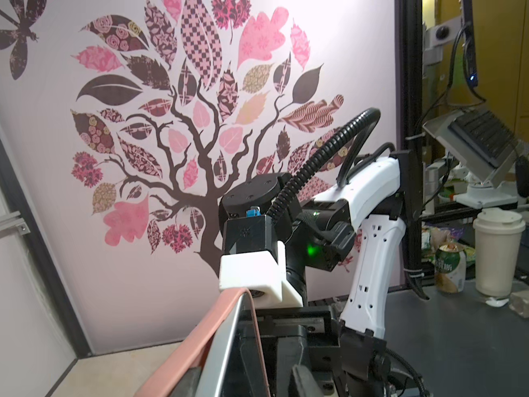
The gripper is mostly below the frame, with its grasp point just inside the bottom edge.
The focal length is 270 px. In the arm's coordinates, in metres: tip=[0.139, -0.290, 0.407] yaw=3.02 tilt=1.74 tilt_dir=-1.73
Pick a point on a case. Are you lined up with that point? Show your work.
Case: pixel (163, 376)
Where the gripper would land if lowered vertically: (242, 386)
Error right in the picture ≈ -0.022 m
Error up in the picture ≈ -0.007 m (as if seen from straight overhead; perspective puts the point's pixel above the landing spot)
Picture right, in the arm's axes = (cos(yaw), sin(yaw)) = (cos(3.02), sin(3.02)) = (-0.993, 0.121)
Picture up, in the arm's axes = (-sin(yaw), cos(yaw)) = (-0.121, -0.993)
Move = error right × picture right + error up × picture up = -0.022 × (-0.993, 0.121) + (-0.007) × (-0.121, -0.993) = (0.023, 0.004) m
Target = tip + move = (0.139, -0.290) + (0.023, 0.004) = (0.162, -0.286) m
Distance to move = √(0.023² + 0.004²) = 0.023 m
Lined up (within 0.02 m)? 0.023 ≥ 0.02, so no
